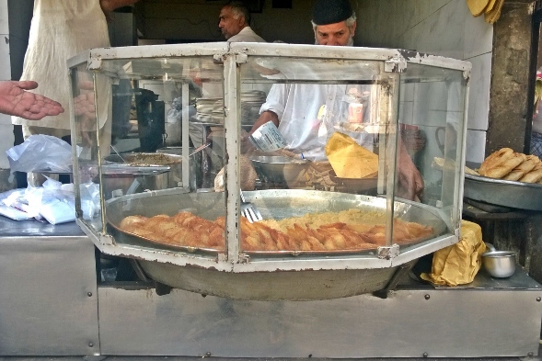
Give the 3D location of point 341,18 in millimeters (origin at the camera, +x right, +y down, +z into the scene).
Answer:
(393, -899, 2731)

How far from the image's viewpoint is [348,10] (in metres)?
2.78

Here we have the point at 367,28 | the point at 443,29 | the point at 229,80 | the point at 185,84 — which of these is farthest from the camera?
the point at 367,28

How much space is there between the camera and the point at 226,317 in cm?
195

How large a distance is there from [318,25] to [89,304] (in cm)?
189

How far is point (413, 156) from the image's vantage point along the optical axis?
1.76 m

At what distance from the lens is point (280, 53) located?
1383 millimetres

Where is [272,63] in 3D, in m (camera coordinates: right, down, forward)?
(0.01, -0.35, 1.47)

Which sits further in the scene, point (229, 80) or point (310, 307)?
point (310, 307)

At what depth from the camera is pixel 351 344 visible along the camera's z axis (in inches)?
78.1

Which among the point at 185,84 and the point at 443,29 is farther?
the point at 443,29

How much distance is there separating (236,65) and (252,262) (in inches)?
22.6

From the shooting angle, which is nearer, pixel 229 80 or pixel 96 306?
pixel 229 80

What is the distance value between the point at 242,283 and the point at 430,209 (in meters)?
0.80

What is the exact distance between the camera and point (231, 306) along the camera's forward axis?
1933 millimetres

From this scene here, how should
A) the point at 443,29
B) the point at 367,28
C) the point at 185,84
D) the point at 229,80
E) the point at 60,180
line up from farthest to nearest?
the point at 367,28 → the point at 443,29 → the point at 60,180 → the point at 185,84 → the point at 229,80

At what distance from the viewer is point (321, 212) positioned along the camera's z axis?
195 centimetres

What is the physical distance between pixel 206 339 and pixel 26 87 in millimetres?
1296

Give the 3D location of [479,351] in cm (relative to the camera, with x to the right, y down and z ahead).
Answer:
(84, 69, 199)

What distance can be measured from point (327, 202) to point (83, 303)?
41.2 inches

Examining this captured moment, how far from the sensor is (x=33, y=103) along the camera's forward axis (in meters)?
2.04

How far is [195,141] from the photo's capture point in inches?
78.0

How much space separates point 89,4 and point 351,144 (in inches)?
64.3
